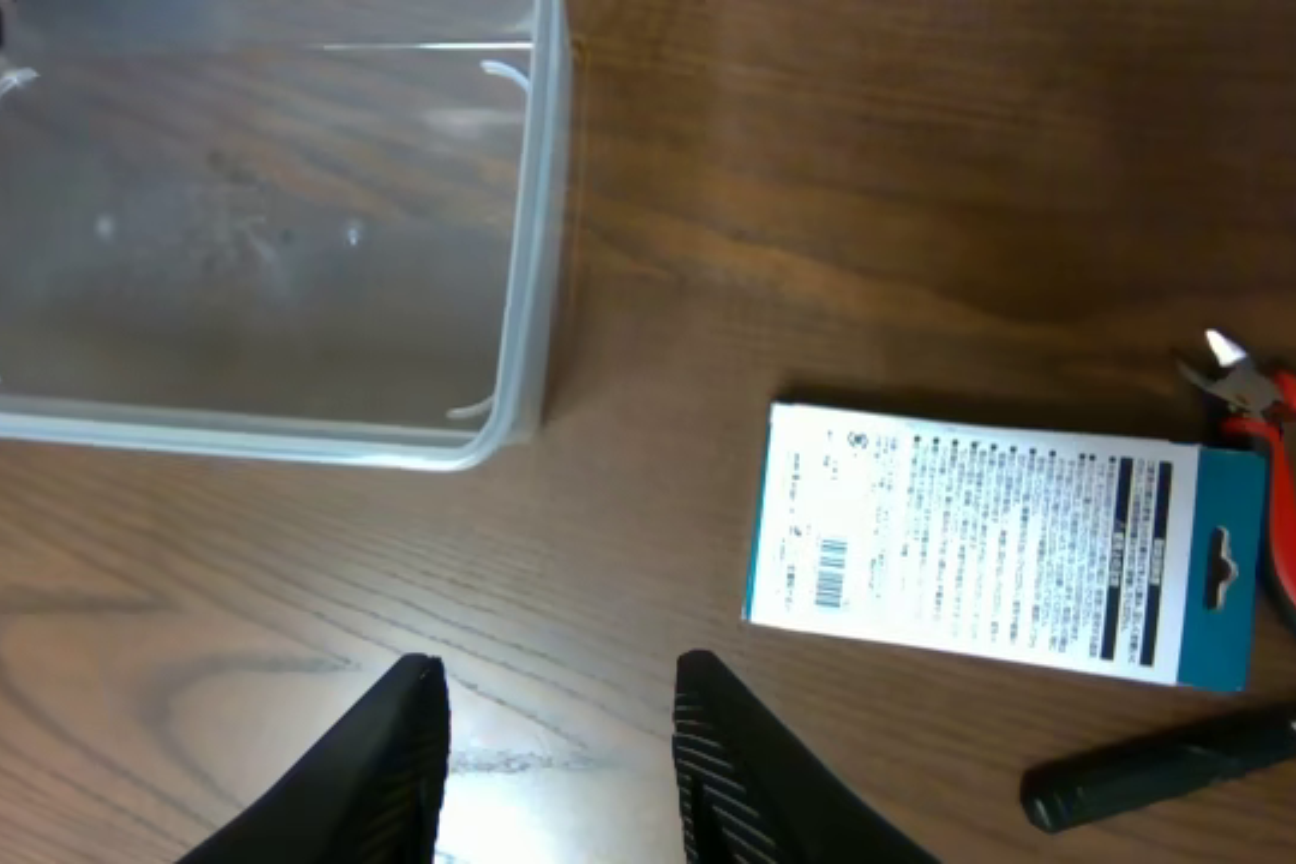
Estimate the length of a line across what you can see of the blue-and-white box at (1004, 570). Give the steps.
Real size ≈ 7.4 cm
Opposite edges: (993, 659), (1022, 430)
Size in pixels = sqrt((1022 - 993)^2 + (659 - 430)^2) = 231 px
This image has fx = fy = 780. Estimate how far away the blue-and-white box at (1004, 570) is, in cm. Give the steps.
Distance = focal length * real size / size in pixels = 780 * 7.4 / 231 = 25.0 cm
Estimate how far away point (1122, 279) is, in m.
0.268
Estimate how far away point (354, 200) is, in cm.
32.5
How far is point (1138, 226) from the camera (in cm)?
26.9
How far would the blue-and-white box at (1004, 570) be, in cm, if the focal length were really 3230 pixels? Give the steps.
Distance = focal length * real size / size in pixels = 3230 * 7.4 / 231 = 103.5 cm
